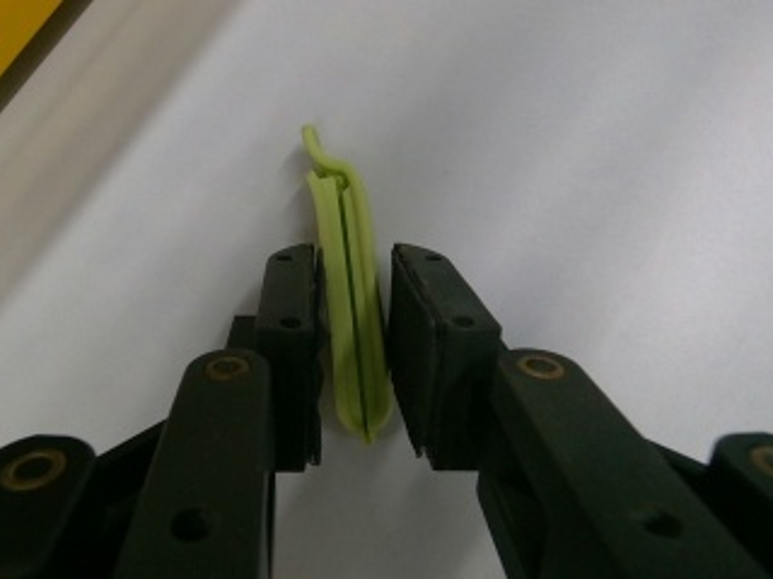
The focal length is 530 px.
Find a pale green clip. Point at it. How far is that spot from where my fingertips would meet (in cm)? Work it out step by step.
Where the fingertips would meet: pixel (363, 324), depth ≈ 11.4 cm
Pale green clip: pixel (351, 305), depth ≈ 9.5 cm
Forward = object depth - fingertip depth = 9.5 - 11.4 = -1.9 cm
Right of the fingertips ≈ -0.4 cm
Down from the fingertips ≈ -0.5 cm
Total distance = sqrt(forward^2 + right^2 + down^2) = sqrt((-1.9)^2 + (-0.4)^2 + (-0.5)^2) = 2.0 cm
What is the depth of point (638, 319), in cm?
10.6
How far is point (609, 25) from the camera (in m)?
0.120
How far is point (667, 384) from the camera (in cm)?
10.2
